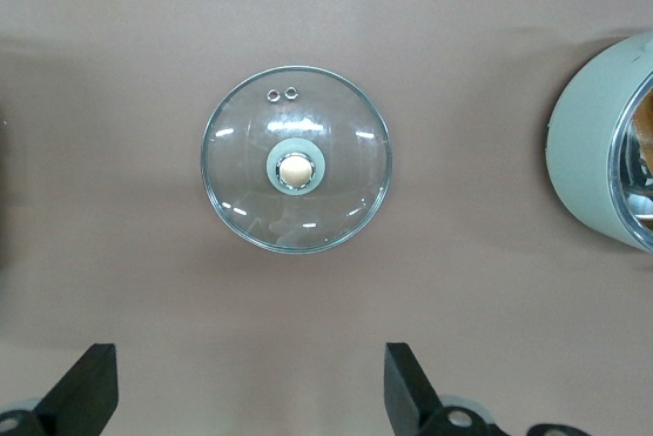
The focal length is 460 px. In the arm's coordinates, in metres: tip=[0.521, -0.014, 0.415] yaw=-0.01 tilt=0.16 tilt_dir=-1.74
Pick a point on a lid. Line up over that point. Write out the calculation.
Lid: pixel (296, 153)
Going straight down, the gripper lands at: (279, 154)
Offset right in the picture: about 0.020 m
Offset up in the picture: about 0.001 m
Picture right, in the arm's axes = (cos(yaw), sin(yaw)) = (cos(-0.01), sin(-0.01)) = (1.000, -0.010)
Picture up, in the arm's axes = (-sin(yaw), cos(yaw)) = (0.010, 1.000)
Move = offset right * picture right + offset up * picture up = 0.020 * (1.000, -0.010) + 0.001 * (0.010, 1.000) = (0.020, 0.001) m
New position = tip + move = (0.521, -0.014) + (0.020, 0.001) = (0.541, -0.013) m
Distance to move = sqrt(0.020^2 + 0.001^2) = 0.02002 m
Lined up to begin with (within 0.02 m)? 0.02002 >= 0.02, so no
